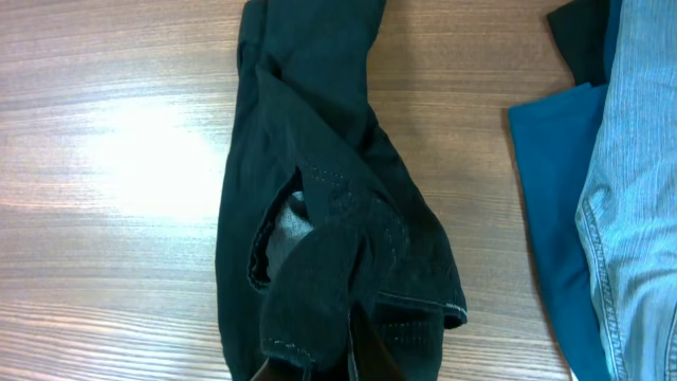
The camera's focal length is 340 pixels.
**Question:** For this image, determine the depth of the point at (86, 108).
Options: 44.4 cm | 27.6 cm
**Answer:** 44.4 cm

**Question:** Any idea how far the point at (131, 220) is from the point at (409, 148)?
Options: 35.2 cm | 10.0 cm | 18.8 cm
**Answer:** 35.2 cm

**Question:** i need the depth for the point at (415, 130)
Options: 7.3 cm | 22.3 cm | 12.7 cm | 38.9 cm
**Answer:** 38.9 cm

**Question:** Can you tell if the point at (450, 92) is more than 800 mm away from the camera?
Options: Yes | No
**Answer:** No

